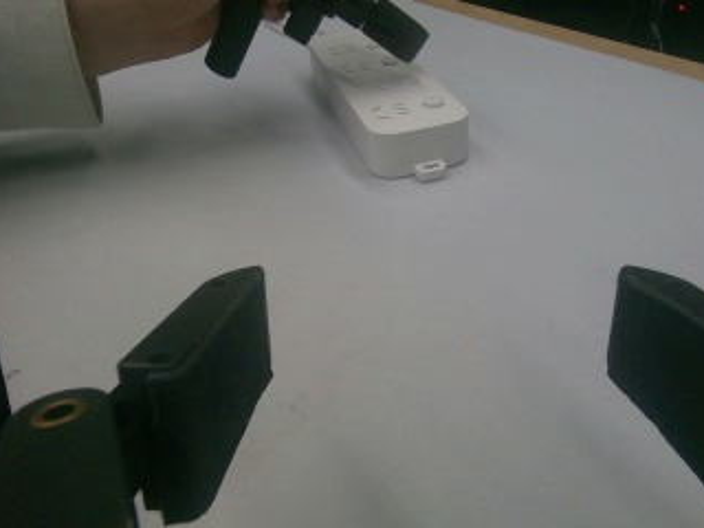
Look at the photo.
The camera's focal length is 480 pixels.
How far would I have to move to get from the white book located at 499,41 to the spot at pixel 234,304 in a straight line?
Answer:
I can't tell, because I don't see any white book.
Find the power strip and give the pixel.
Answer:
397,113
